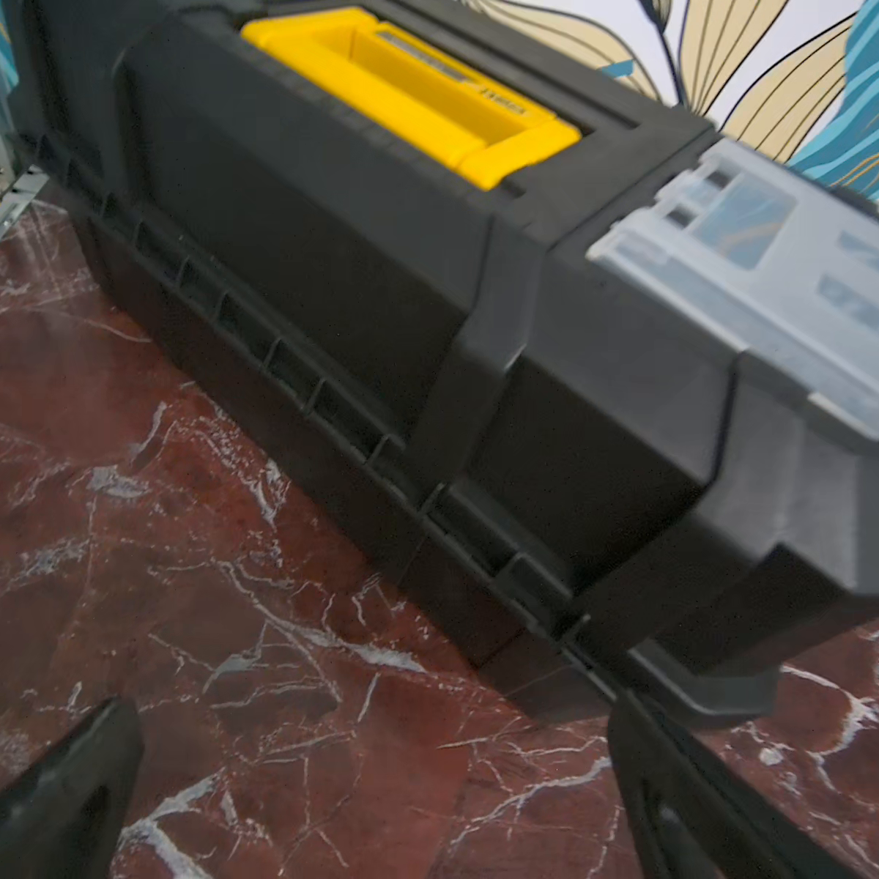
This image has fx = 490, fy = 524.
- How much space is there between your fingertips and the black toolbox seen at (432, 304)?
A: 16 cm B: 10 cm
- B
